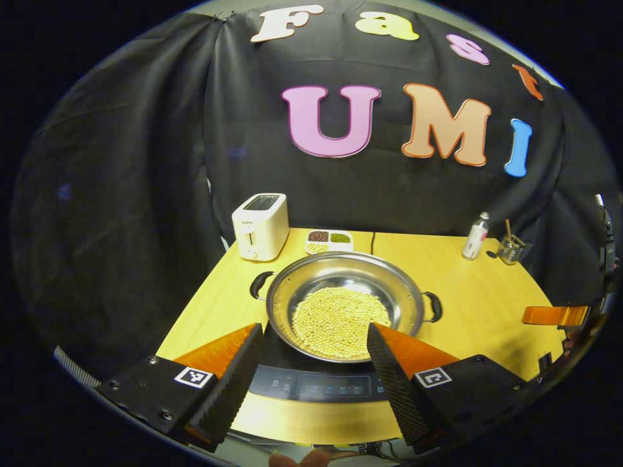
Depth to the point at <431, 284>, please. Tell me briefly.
Approximately 489 millimeters.

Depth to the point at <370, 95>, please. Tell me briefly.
Approximately 476 millimeters.

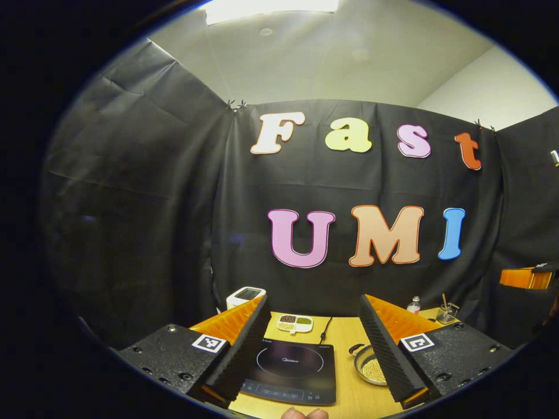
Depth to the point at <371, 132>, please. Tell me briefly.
Approximately 801 millimeters.

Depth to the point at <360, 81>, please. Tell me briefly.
Approximately 1580 millimeters.

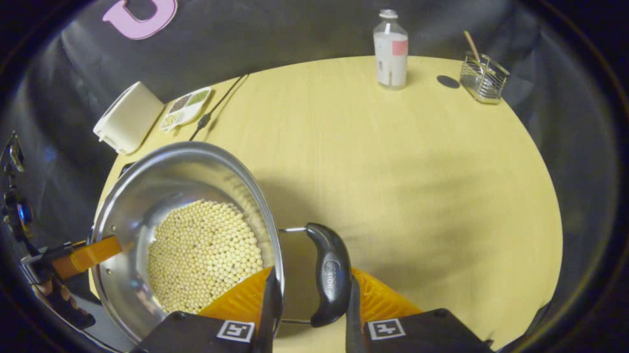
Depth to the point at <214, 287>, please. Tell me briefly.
Approximately 175 millimeters.

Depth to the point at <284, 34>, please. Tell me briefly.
Approximately 403 millimeters.

